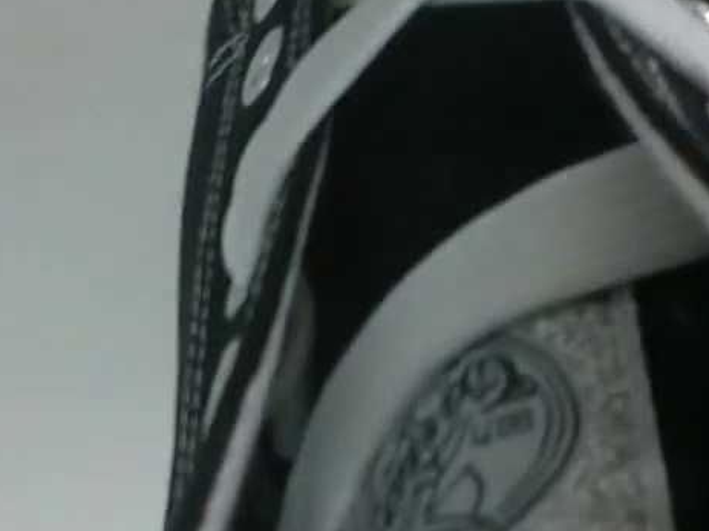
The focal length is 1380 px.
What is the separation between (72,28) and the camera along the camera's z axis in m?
0.30

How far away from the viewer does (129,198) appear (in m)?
0.29

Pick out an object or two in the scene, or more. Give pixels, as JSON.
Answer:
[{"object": "held shoe", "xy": [461, 195]}]

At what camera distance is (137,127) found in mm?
295

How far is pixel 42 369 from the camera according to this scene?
298 millimetres

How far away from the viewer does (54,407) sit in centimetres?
29.7

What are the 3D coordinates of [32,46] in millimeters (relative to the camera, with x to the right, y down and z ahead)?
(-70, -47, 297)

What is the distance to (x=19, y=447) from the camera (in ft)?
0.98

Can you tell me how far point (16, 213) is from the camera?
298 mm

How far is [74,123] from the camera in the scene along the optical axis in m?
0.30
